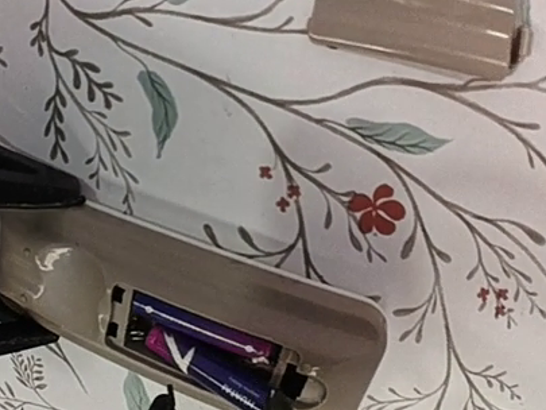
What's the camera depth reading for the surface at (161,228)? 14.3 cm.
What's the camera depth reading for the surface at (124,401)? 16.2 cm.
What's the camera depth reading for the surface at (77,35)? 13.5 cm.
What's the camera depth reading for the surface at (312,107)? 12.7 cm.
